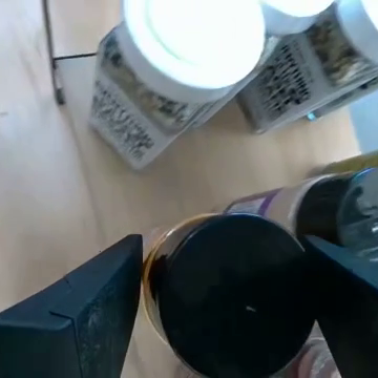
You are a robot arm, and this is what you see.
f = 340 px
<question>Q: how far are the fingertips from the black cap located at column 232, row 289 (millimetres)?</question>
<answer>around 25 mm</answer>
